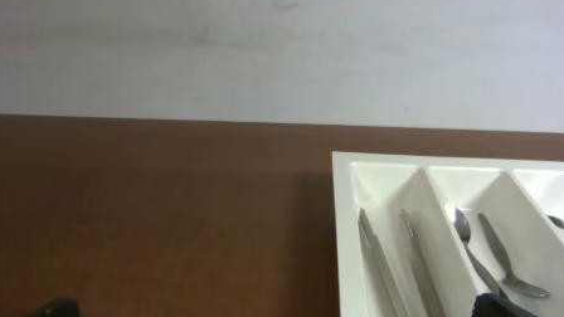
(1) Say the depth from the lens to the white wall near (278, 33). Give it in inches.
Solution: 22.4 in
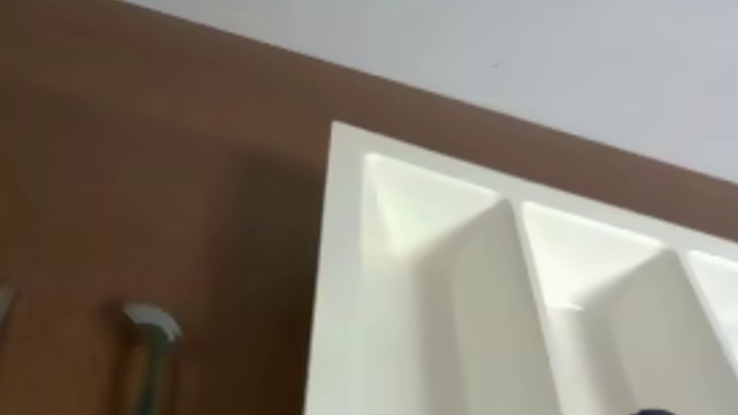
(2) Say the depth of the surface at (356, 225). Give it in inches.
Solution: 14.8 in
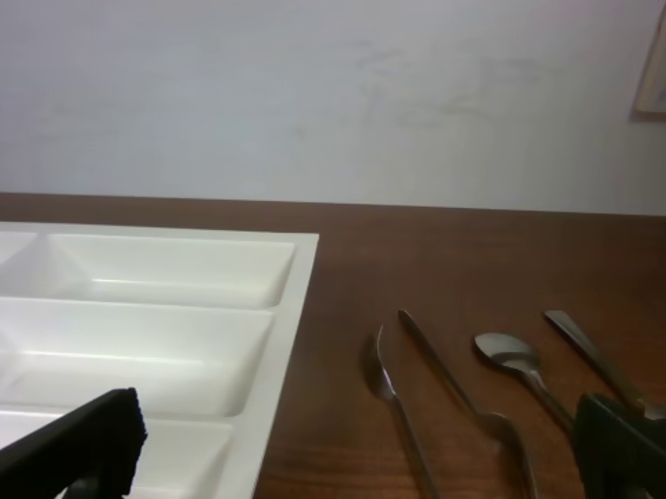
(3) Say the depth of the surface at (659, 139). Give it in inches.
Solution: 21.9 in
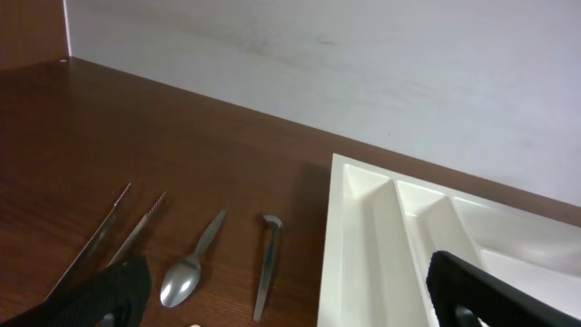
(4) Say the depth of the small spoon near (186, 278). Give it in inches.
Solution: 10.0 in
